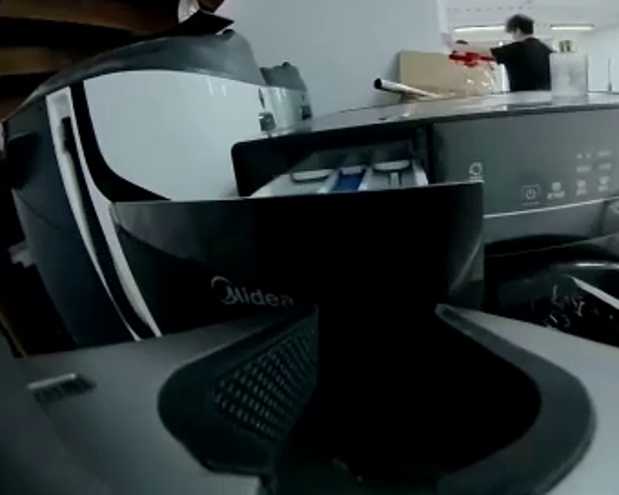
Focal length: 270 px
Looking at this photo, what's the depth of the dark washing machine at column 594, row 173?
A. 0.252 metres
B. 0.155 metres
B. 0.155 metres
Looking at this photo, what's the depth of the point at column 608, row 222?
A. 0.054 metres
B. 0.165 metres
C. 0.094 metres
B. 0.165 metres
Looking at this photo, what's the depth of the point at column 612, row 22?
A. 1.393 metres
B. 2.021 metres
B. 2.021 metres
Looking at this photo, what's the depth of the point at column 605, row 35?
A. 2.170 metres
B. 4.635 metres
A. 2.170 metres
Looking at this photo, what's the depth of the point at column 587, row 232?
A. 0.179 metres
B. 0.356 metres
A. 0.179 metres
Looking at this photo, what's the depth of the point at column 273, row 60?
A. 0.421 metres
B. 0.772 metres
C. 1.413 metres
C. 1.413 metres
